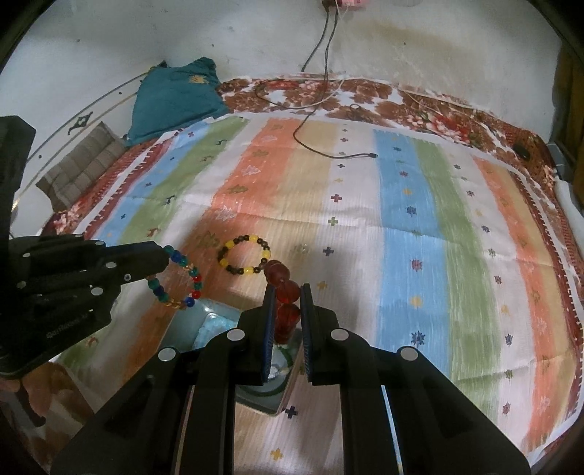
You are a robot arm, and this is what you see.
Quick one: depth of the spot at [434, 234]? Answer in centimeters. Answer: ~33.4 cm
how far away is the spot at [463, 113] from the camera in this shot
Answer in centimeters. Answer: ~59.6 cm
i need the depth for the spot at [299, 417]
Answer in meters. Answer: ~0.192 m
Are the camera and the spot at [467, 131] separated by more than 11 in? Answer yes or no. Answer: Yes
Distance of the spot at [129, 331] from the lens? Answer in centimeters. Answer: ~24.9 cm
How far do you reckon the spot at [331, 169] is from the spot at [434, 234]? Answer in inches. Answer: ~9.8 in
